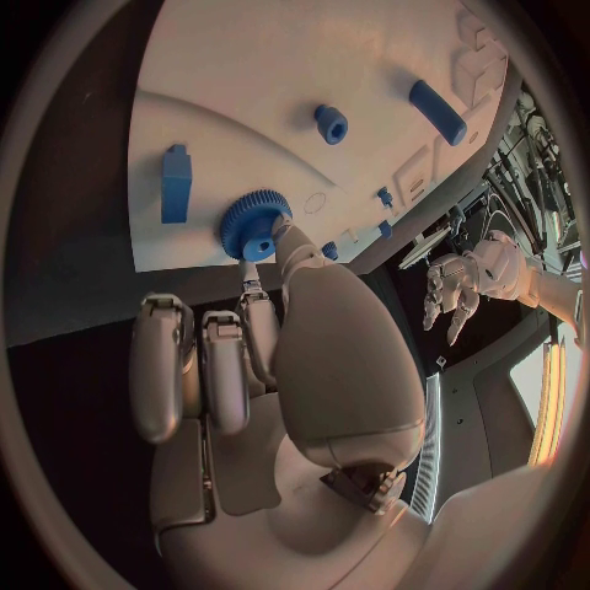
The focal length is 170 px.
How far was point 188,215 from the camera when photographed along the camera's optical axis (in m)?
0.092

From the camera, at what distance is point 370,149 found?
0.322 ft

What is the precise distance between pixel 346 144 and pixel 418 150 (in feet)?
0.401

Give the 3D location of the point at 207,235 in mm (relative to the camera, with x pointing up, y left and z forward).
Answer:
(37, 65, 115)

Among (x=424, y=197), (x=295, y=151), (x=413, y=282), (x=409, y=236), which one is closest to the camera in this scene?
(x=295, y=151)

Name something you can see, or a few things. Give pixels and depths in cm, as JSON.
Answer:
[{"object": "round blue toothed gear", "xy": [257, 224], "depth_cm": 11.0}]

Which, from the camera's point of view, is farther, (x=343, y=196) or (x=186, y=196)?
(x=343, y=196)

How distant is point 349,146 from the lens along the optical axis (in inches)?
3.52

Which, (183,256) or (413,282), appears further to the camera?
(413,282)

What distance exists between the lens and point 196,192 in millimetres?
82

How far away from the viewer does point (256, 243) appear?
0.384 feet

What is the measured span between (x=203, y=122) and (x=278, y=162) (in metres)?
0.051

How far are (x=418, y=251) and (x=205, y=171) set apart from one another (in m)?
1.801

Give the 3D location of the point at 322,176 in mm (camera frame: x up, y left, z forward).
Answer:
(76, -25, 118)

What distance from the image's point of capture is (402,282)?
6.379 ft

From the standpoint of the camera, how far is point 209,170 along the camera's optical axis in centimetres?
7.5

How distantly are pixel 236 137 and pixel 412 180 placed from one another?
210 mm

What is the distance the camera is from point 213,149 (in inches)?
2.64
